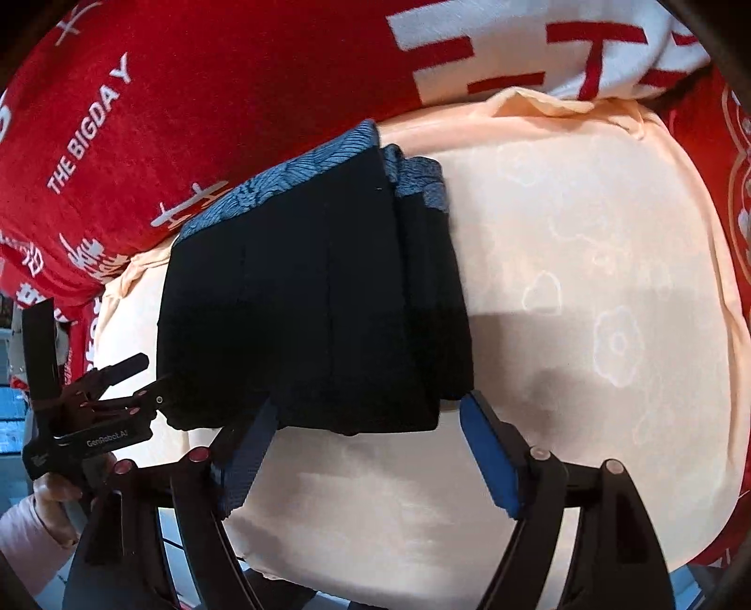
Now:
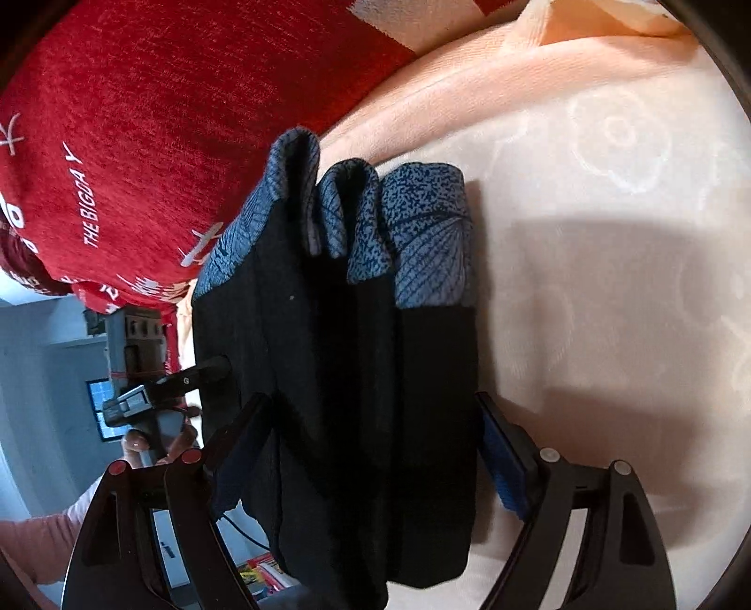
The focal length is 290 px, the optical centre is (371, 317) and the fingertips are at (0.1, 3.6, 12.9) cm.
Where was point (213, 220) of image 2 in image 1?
[223, 177]
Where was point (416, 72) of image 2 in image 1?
[418, 116]
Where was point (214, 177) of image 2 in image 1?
[256, 137]
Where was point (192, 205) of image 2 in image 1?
[217, 156]
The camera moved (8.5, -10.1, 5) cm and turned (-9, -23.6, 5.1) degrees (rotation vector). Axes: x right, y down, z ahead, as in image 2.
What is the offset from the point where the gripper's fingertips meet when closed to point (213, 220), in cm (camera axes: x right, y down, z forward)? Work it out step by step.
Same point in image 1: (223, 177)
Lens distortion: too large to triangulate
Depth ~ 25.2 cm
Right of the camera ~ -16.2 cm
Down from the camera ~ -9.9 cm
Offset = (right, down, depth) - fingertips = (-16.2, -9.9, 25.2) - (0.1, 3.6, 12.9) = (-16.3, -13.5, 12.3) cm
Between the fingers? no
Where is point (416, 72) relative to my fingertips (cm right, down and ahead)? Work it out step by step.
Same point in image 1: (418, 116)
Lens distortion: significant, but it mostly cancels in the depth
Corrected for the turn = (418, 116) rotated by (9, 23.6, -5.1) degrees = (549, -18)
Parallax in x = 549 - 416 = 133 px
Pixels from centre = 549 - 371 = 178 px
Depth = (focal length * move right - pixels from centre * move ahead) / parallax = (290 * 8.5 - 178 * 5) / 133 = (2465 - 890) / 133 = 1575 / 133 = 11.8 cm
Right of the camera ~ 2.5 cm
Down from the camera ~ -13.8 cm
Offset = (right, down, depth) - fingertips = (2.5, -13.8, 11.8) - (0.1, 3.6, 12.9) = (2.4, -17.4, -1.1) cm
Between the fingers? no
